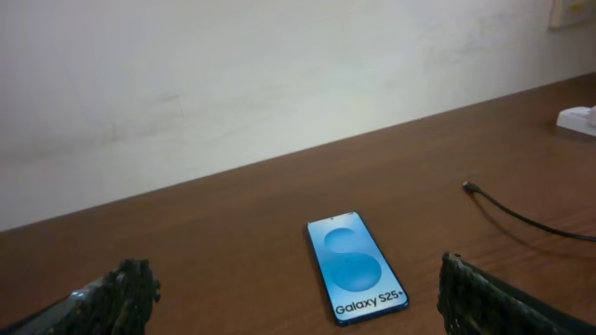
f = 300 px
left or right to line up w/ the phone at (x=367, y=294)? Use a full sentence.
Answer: In this image, the phone at (x=367, y=294) sits on the gripper's right.
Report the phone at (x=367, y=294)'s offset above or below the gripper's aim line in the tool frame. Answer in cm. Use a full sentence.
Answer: In the gripper's own frame, the vertical correction needed to align with the phone at (x=367, y=294) is 17.9 centimetres down.
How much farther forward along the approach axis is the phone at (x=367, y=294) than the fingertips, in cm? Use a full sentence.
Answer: To be level with the phone at (x=367, y=294), the gripper must still advance 14.8 centimetres.
